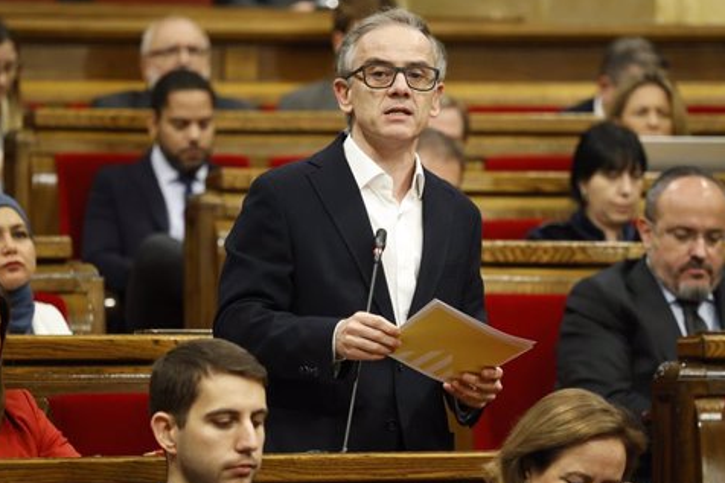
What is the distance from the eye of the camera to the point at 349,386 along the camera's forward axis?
16.3 ft

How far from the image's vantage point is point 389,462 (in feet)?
15.3

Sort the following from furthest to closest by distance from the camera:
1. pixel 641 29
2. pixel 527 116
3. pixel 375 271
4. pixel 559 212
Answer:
pixel 641 29 > pixel 527 116 > pixel 559 212 > pixel 375 271

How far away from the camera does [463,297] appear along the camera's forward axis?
514 centimetres

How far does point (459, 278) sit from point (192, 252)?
224 cm

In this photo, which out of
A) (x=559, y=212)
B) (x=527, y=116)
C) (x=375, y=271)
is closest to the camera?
(x=375, y=271)

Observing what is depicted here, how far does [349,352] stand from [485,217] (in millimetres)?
3537

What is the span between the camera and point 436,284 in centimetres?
504

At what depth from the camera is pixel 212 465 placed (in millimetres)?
4191

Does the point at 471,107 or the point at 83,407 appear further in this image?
the point at 471,107

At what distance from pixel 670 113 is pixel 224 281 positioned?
408cm

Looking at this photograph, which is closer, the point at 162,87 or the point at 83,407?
the point at 83,407

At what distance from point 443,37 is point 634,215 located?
420 cm

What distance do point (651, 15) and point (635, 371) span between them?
6469 millimetres

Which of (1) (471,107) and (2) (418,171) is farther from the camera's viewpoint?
(1) (471,107)

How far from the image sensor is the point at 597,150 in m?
7.56

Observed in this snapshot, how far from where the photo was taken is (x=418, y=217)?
511 centimetres

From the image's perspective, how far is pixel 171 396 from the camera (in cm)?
428

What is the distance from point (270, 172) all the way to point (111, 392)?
0.61 m

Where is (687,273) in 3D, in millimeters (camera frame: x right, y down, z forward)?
(515, 51, 6423)

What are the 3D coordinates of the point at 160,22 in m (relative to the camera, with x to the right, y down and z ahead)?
(-0.49, -0.53, 9.84)

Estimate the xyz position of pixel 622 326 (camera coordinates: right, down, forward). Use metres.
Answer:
(0.41, 0.13, 6.36)

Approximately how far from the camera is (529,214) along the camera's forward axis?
819 cm
